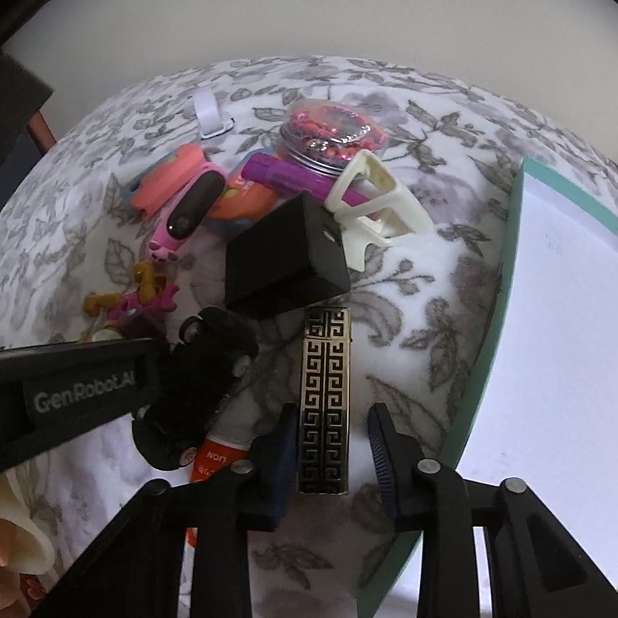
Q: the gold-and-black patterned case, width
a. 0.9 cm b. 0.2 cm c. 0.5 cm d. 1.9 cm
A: d. 1.9 cm
